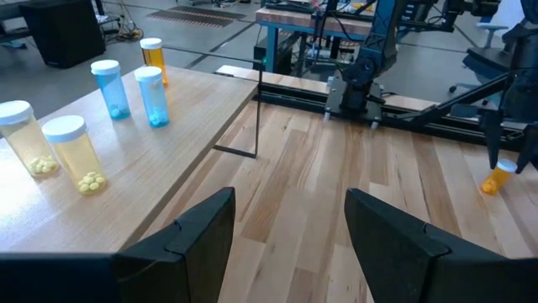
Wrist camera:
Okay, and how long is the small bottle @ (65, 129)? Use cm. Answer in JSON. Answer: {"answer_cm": 6.5}
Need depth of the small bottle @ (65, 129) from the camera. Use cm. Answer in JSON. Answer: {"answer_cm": 19.3}
